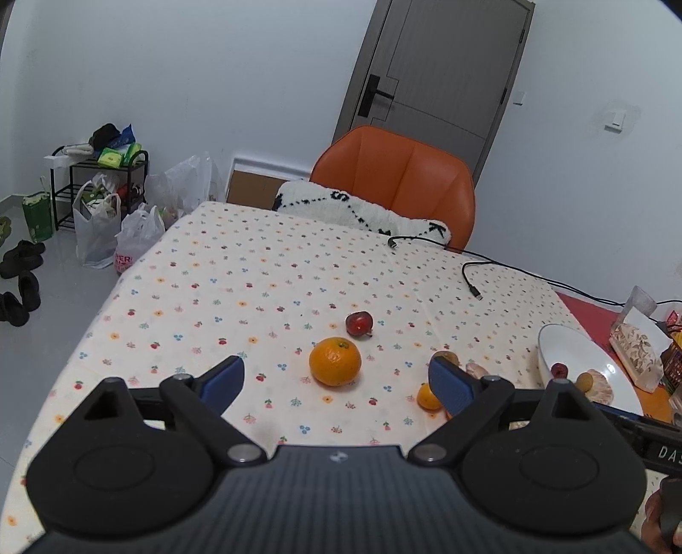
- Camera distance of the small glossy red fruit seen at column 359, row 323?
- approximately 29.2 centimeters
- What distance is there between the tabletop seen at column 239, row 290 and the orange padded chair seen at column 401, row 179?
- approximately 73.5 centimeters
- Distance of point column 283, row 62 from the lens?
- approximately 130.6 centimeters
